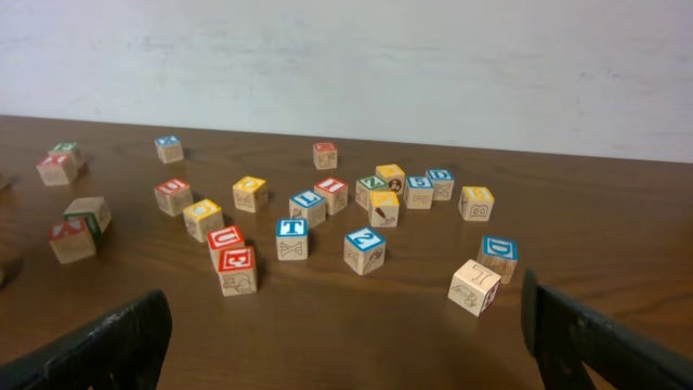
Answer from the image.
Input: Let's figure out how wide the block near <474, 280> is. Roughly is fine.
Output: Maybe 4cm.
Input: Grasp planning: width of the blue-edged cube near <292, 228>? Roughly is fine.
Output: 3cm, roughly.
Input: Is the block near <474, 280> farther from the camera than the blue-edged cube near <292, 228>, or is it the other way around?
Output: The blue-edged cube is the farther one.
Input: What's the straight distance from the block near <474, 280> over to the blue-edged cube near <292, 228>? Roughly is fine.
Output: Estimated: 17cm.
